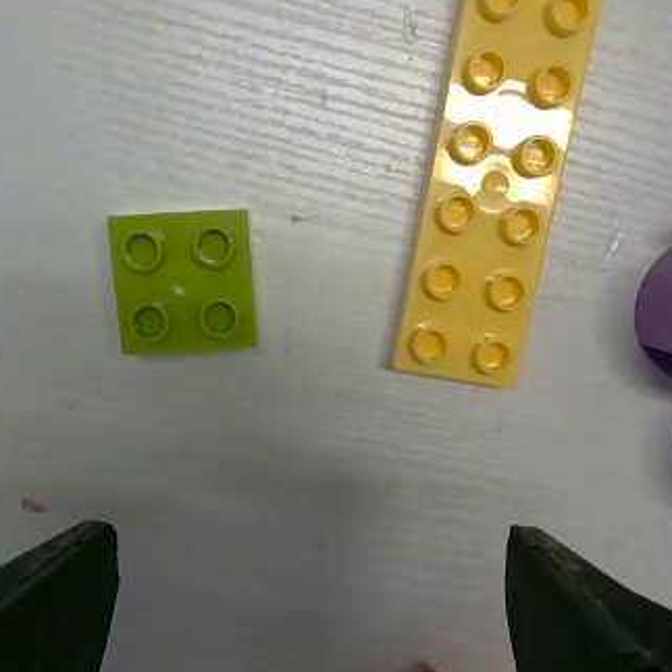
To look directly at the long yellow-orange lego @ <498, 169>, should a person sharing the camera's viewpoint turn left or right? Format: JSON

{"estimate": "right"}

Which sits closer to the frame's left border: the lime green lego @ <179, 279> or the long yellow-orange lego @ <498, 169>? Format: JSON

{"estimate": "the lime green lego"}

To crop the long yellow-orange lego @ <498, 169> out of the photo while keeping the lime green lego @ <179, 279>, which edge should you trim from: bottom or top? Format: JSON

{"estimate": "top"}

